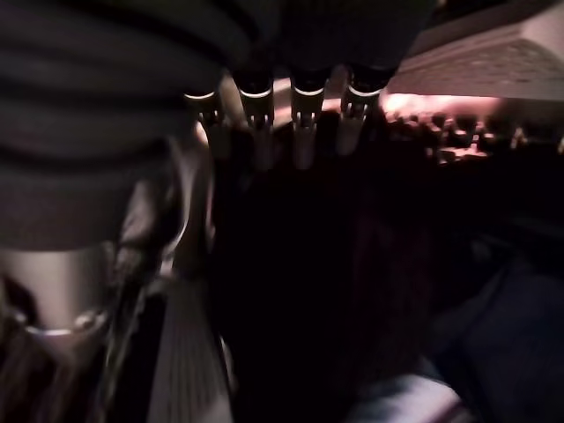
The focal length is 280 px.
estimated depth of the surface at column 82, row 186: 7.4 centimeters
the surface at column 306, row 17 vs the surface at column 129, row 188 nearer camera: the surface at column 306, row 17
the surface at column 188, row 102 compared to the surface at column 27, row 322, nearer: the surface at column 188, row 102
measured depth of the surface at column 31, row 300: 9.8 centimeters
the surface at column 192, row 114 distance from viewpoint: 8.3 centimeters
